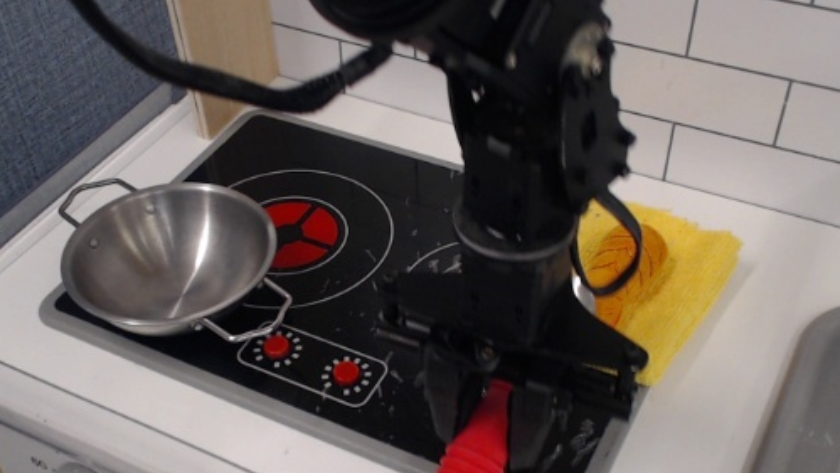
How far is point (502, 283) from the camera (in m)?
0.341
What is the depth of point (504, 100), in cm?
32.1
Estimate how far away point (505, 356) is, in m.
0.375
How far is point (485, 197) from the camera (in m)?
0.322
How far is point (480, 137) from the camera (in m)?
0.309
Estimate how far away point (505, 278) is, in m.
0.339
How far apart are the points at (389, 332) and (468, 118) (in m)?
0.102
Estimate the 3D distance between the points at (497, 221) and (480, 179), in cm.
1.5
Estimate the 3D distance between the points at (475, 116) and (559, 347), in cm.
8.8
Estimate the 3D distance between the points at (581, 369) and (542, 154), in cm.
9.9
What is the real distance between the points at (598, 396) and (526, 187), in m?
0.094
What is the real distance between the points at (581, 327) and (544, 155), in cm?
8.2
